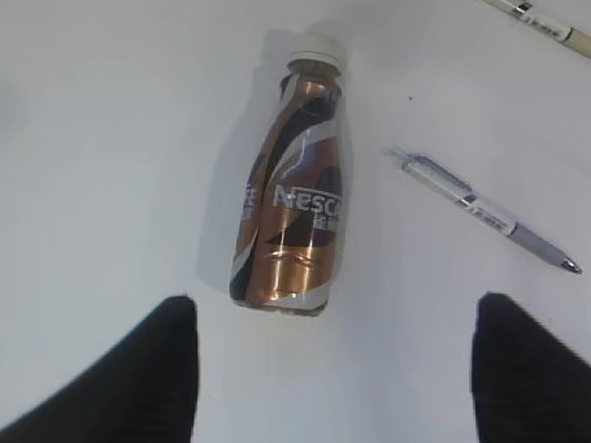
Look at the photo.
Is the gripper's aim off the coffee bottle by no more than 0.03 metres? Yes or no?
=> no
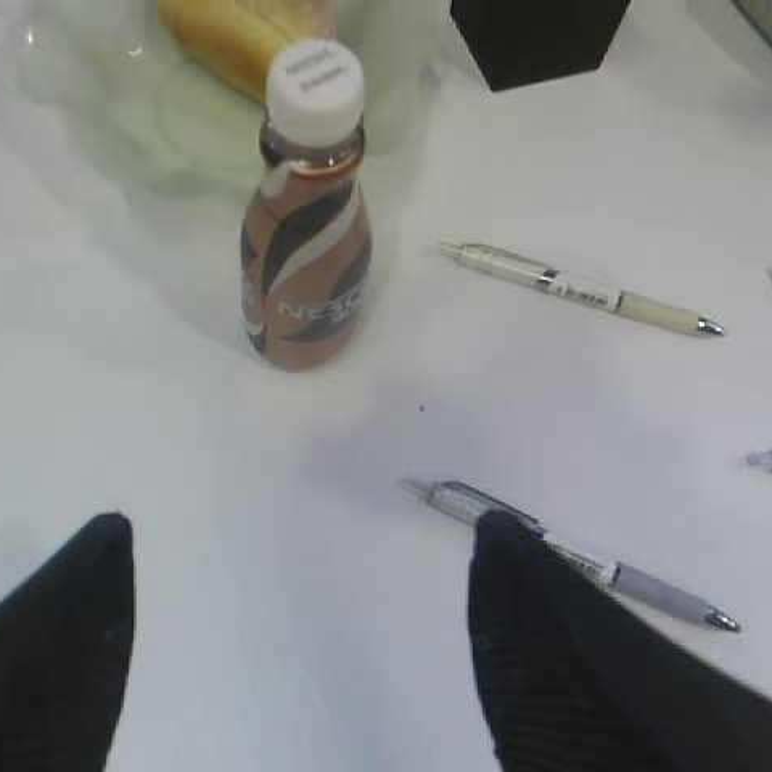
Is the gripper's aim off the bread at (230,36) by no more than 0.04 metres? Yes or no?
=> no
